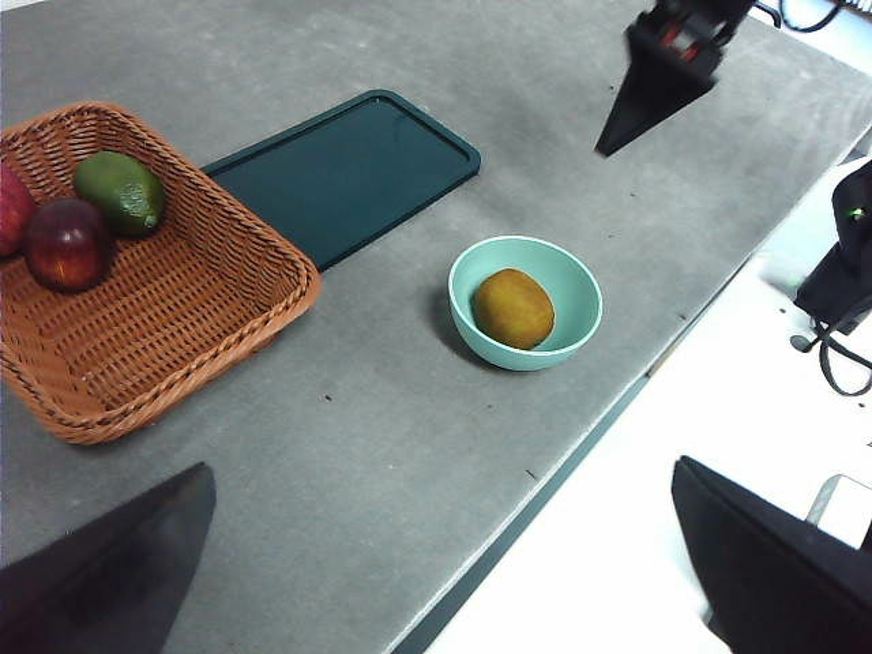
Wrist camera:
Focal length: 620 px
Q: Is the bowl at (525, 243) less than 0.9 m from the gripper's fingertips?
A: Yes
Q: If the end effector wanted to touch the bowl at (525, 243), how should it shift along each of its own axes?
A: 0.065 m to the right, 0.044 m down, 0.402 m forward
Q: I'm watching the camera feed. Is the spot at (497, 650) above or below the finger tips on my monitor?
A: Below
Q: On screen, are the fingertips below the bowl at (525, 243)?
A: Yes
